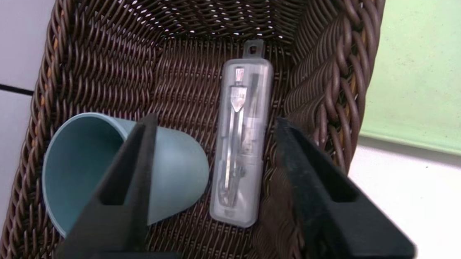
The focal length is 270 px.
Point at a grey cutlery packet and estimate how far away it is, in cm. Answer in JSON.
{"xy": [242, 146], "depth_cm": 21.5}
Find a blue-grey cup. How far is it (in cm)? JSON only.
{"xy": [177, 171], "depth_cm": 17.4}
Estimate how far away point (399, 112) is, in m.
0.187
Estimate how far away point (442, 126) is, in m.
0.176
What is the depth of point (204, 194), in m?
0.238
